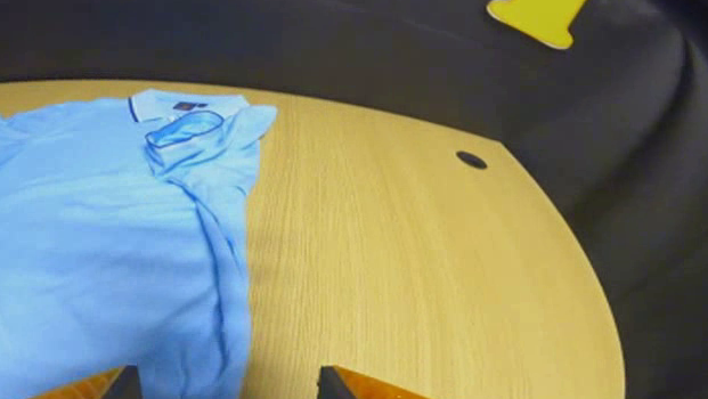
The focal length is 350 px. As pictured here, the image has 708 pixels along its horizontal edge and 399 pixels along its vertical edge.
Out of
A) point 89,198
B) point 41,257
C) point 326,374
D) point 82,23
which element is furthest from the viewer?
point 82,23

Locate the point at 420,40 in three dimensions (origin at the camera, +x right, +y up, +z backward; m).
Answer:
(0.139, 0.295, -0.492)

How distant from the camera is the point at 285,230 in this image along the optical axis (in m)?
0.293

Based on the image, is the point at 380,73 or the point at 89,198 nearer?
the point at 89,198

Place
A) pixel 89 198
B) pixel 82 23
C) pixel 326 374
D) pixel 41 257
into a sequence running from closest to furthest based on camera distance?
1. pixel 326 374
2. pixel 41 257
3. pixel 89 198
4. pixel 82 23

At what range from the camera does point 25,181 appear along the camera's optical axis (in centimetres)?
22.6

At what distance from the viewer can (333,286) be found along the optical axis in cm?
26.2

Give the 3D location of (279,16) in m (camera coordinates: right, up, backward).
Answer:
(-0.078, 0.327, -0.452)

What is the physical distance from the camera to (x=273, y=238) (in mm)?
281

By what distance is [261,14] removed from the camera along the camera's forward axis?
17.50 inches

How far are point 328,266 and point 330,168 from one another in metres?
0.159

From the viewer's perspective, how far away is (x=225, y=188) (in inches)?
11.82

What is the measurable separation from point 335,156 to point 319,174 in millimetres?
55

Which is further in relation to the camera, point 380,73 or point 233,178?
point 380,73

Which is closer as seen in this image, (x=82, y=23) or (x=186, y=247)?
(x=186, y=247)

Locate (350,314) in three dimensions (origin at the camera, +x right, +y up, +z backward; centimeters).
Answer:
(0.1, -9.5, -24.7)

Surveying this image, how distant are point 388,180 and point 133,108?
1.160 feet

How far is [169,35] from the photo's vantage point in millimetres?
452

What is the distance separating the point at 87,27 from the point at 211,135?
39.1cm

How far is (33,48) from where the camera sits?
0.373m

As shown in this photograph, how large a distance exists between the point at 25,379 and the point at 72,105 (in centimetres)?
45.2

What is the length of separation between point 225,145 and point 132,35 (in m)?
0.347

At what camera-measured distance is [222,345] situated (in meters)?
0.187
